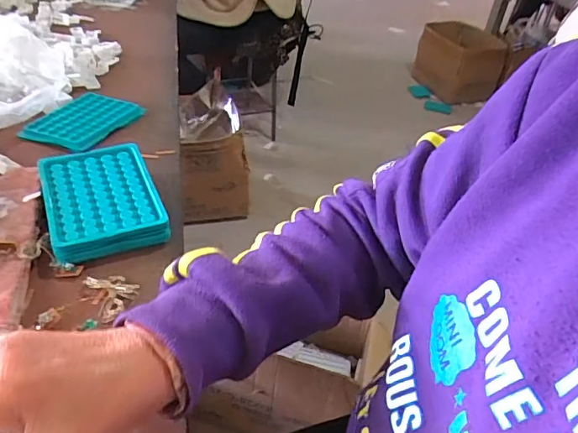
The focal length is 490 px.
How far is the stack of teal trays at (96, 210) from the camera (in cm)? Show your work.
Endpoints: (46, 218), (161, 198)
Actual span ≈ 10.9 cm
Span in the image = √((161 − 46)² + (218 − 198)²) = 117 px
Distance = focal length × actual span / span in the image = 490 × 10.9 / 117 = 45.6 cm
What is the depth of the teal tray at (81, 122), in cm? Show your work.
Endpoints: (17, 136), (145, 109)
Actual span ≈ 16.3 cm
Span in the image = √((145 − 17)² + (136 − 109)²) = 131 px
Distance = focal length × actual span / span in the image = 490 × 16.3 / 131 = 61.0 cm
